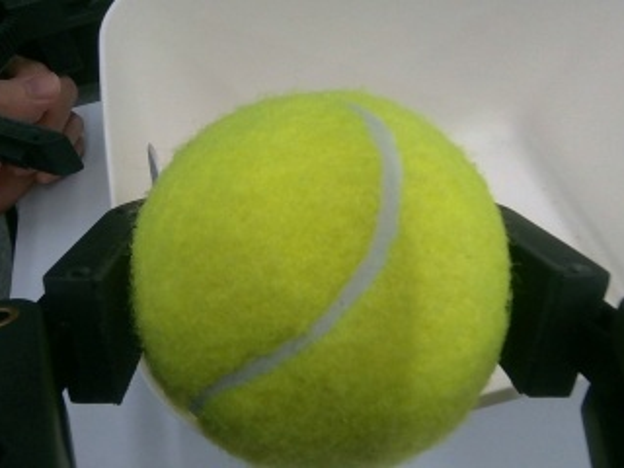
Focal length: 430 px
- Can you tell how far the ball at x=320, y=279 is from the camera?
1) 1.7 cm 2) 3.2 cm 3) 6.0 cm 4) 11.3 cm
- 3
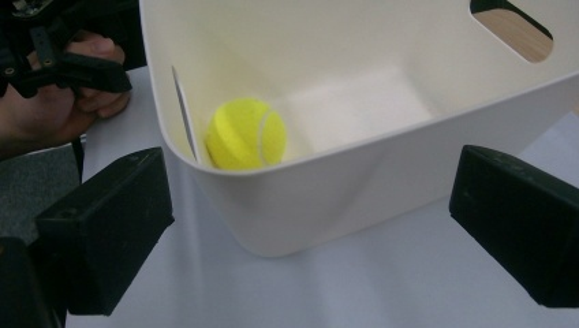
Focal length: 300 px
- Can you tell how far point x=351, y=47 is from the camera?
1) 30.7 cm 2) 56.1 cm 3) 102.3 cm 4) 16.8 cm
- 1
